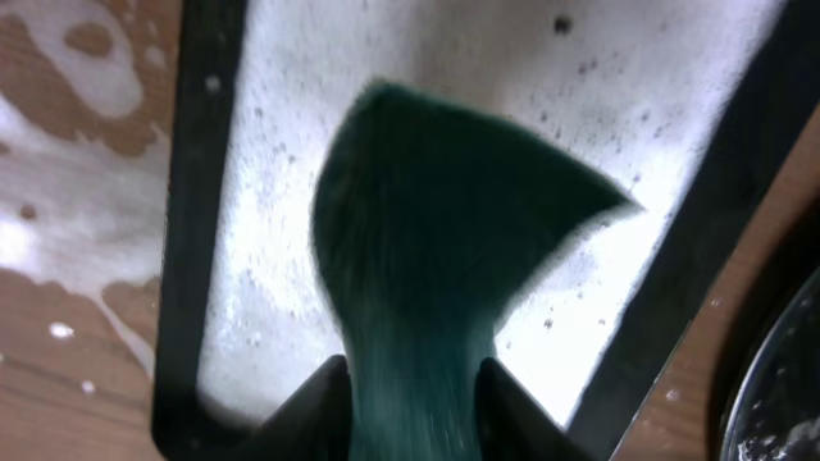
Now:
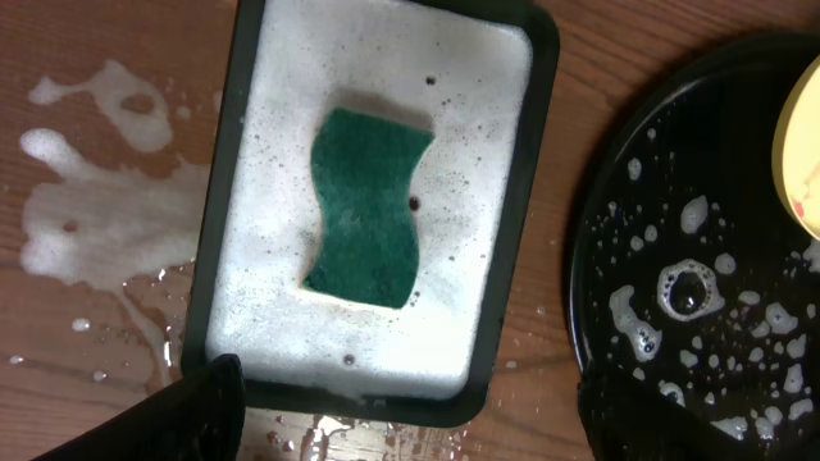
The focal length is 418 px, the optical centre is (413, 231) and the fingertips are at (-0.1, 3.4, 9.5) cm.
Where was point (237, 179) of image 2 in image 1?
[228, 181]
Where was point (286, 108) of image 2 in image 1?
[308, 67]
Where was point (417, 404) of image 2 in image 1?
out of view
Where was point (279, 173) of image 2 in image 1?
[287, 171]
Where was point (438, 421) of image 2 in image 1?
out of view
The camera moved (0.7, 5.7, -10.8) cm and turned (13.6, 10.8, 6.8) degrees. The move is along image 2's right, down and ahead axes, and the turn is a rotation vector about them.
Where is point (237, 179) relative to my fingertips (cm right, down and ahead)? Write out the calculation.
Match in image 1: (228, 181)
Lens distortion: small
Corrected for the turn = (228, 181) rotated by (-13.6, -10.8, -6.8) degrees = (123, 311)
Shift in y = 311 − 179 = 132 px
Pixels from centre = 311 − 231 = 80 px
Depth = (focal length × move down − pixels from centre × move ahead) / shift = (418 × 5.7 − 80 × (-10.8)) / 132 = (2382.6 − (-864)) / 132 = 3246.6 / 132 = 24.6 cm
Right of the camera = (x − centre x) × depth / focal length = (237 − 413) × 24.6 / 418 = -10.4 cm
Down from the camera = (y − centre y) × depth / focal length = (179 − 231) × 24.6 / 418 = -3.1 cm
Offset = (right, down, depth) − fingertips = (-10.4, -3.1, 24.6) − (-0.1, 3.4, 9.5) = (-10.3, -6.5, 15.1) cm
If I closed now, would that point be between the fingertips? no
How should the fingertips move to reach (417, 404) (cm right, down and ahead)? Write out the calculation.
Match in image 1: out of view, so can't triangulate
Depth by eye ≈ 28.1 cm
Right of the camera = (x − centre x) × depth / focal length = (417 − 413) × 28.1 / 418 = 0.3 cm
Down from the camera = (y − centre y) × depth / focal length = (404 − 231) × 28.1 / 418 = 11.6 cm
Offset = (right, down, depth) − fingertips = (0.3, 11.6, 28.1) − (-0.1, 3.4, 9.5) = (0.4, 8.2, 18.6) cm
If I closed now, would that point be between the fingertips? no
